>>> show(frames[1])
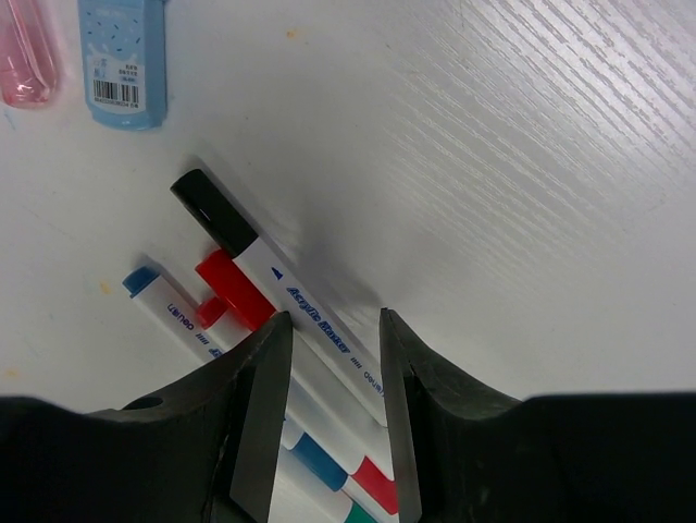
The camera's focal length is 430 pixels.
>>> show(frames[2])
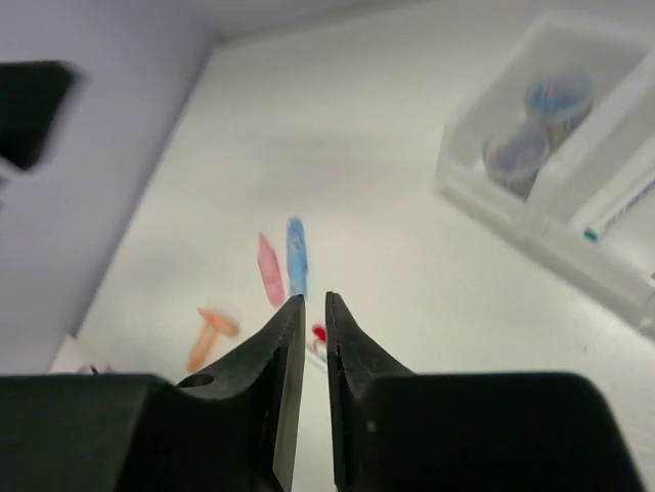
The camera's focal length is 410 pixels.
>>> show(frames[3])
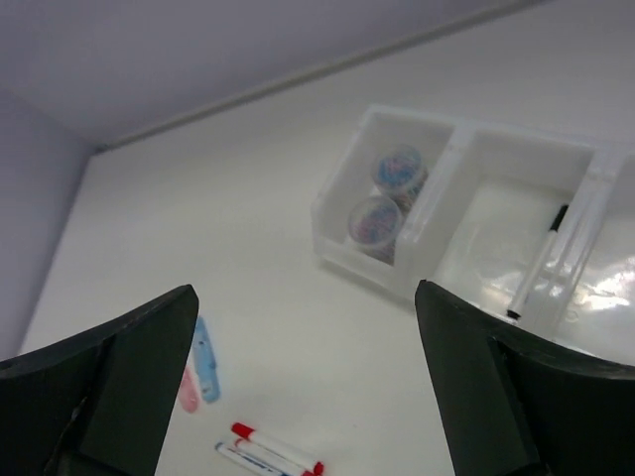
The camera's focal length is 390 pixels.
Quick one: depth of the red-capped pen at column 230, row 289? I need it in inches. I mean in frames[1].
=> 6.0
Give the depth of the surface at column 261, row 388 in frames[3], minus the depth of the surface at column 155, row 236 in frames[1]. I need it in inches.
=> 12.0
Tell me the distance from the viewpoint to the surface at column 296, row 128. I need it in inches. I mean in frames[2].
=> 25.3
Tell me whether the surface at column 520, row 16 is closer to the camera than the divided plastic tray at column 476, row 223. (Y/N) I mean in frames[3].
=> N
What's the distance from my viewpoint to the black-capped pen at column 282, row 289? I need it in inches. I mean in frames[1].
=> 6.1
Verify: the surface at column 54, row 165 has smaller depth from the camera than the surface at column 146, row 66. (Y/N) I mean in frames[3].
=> N
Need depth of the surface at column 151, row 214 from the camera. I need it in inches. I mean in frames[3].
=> 27.7
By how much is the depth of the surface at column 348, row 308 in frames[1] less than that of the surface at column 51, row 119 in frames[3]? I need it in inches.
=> 27.4
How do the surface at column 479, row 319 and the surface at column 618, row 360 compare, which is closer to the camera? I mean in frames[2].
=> surface at column 618, row 360
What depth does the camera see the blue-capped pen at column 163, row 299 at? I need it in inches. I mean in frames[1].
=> 6.2
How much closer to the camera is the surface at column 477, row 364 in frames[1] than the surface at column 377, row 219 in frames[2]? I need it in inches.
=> 12.9
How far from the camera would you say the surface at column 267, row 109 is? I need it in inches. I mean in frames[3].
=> 26.0
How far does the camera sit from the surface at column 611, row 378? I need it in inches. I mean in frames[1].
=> 6.3
